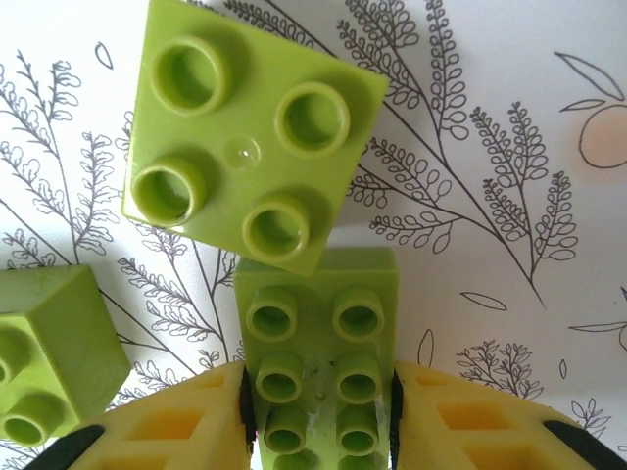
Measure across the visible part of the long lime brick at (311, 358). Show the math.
Physical span ≈ 3.2 cm
Edges: (245, 358), (394, 358)
Apparent span = 394 - 245 = 149 px
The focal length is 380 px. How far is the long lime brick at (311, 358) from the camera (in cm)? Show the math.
Depth = focal length · physical span / apparent span = 380 · 3.2 / 149 = 8.2 cm
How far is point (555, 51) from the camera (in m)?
0.06
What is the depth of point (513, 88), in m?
0.07
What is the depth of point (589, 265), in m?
0.08
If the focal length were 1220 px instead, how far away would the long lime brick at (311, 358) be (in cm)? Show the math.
Depth = focal length · physical span / apparent span = 1220 · 3.2 / 149 = 26.2 cm
